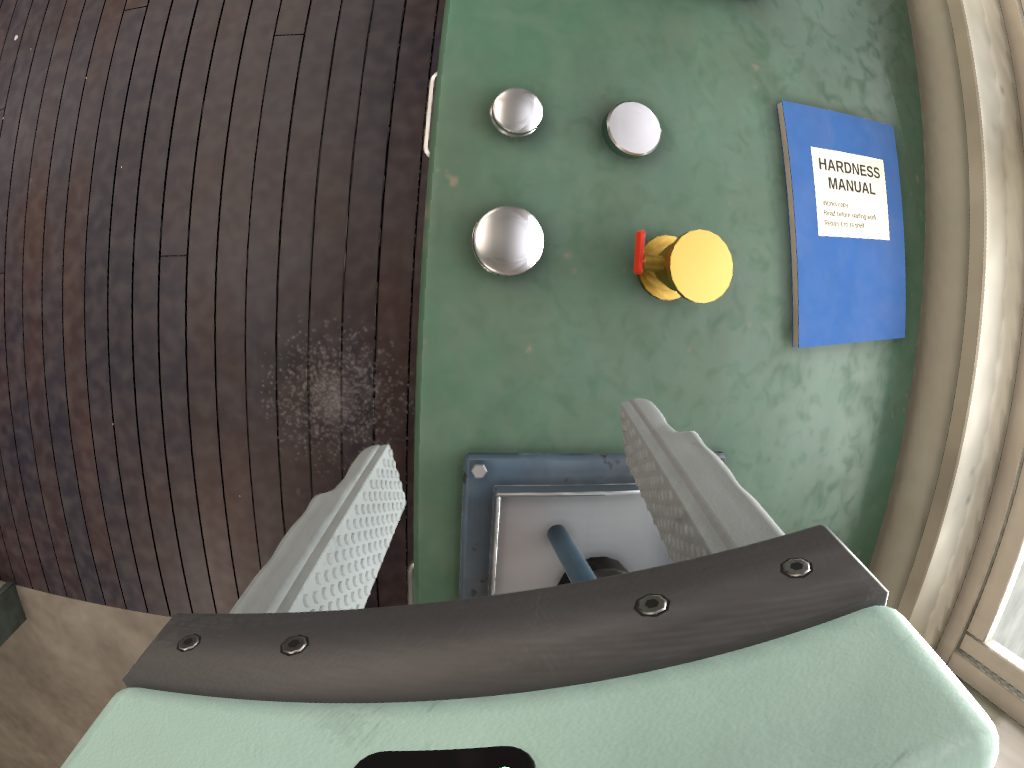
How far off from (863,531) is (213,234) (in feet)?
5.057

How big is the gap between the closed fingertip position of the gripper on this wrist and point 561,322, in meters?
0.358

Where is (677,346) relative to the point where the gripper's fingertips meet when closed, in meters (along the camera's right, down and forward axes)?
(0.179, -0.065, 0.370)

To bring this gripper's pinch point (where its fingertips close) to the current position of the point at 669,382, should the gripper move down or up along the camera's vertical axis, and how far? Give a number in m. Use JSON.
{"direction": "up", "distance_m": 0.026}

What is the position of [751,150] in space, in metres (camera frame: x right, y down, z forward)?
(0.275, -0.268, 0.528)

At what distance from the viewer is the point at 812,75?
0.524 metres

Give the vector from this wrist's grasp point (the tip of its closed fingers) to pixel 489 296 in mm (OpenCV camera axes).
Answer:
(-21, -110, 327)

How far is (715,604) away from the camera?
60 millimetres

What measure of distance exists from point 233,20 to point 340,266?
80.2cm

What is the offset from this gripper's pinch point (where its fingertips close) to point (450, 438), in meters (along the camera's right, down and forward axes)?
(-0.061, 0.030, 0.346)

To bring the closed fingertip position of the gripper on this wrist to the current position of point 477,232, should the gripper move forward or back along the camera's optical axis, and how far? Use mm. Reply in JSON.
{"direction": "forward", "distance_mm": 294}

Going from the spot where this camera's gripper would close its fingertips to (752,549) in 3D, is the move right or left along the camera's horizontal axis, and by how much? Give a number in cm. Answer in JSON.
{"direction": "right", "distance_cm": 3.6}

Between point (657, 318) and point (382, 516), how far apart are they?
1.459 feet

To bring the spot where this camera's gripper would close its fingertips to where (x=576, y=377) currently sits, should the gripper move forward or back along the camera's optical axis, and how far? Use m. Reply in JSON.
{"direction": "forward", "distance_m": 0.357}

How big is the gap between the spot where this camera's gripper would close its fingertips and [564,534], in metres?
0.365

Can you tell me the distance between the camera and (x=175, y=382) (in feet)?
4.091

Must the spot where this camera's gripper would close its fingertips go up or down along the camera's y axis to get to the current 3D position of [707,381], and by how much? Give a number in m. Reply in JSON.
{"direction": "up", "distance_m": 0.028}

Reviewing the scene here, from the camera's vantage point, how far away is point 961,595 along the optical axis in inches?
24.28

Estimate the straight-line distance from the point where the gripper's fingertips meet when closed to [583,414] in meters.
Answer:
0.373

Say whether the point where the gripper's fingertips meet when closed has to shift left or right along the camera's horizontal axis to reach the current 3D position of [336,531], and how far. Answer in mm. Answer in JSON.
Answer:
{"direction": "left", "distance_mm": 43}
